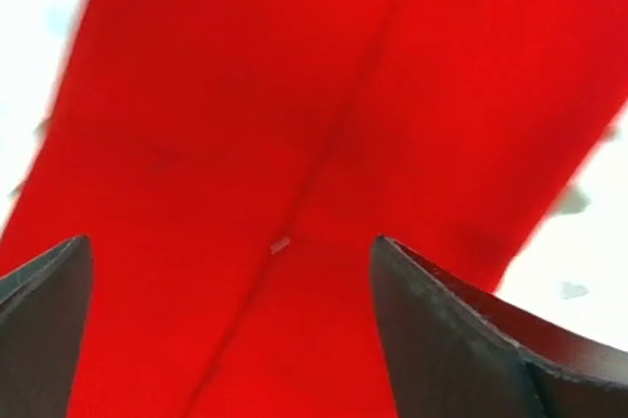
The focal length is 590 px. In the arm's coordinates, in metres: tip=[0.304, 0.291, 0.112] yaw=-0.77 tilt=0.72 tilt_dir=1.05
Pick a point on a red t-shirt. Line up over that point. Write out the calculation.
Red t-shirt: at (312, 85)
Going straight down, the gripper lands at: (280, 184)
Gap right in the picture ≈ 0.012 m
Gap up in the picture ≈ 0.041 m
Picture right, in the arm's axes = (cos(yaw), sin(yaw)) = (cos(-0.77), sin(-0.77)) = (0.718, -0.696)
Picture up, in the arm's axes = (-sin(yaw), cos(yaw)) = (0.696, 0.718)
Move = gap right · picture right + gap up · picture up = 0.012 · (0.718, -0.696) + 0.041 · (0.696, 0.718) = (0.037, 0.021) m
Goal = tip + move = (0.304, 0.291) + (0.037, 0.021) = (0.341, 0.312) m
Length of the move = √(0.037² + 0.021²) = 0.043 m
Lined up before moving (within 0.02 m)? 0.043 ≥ 0.02, so no
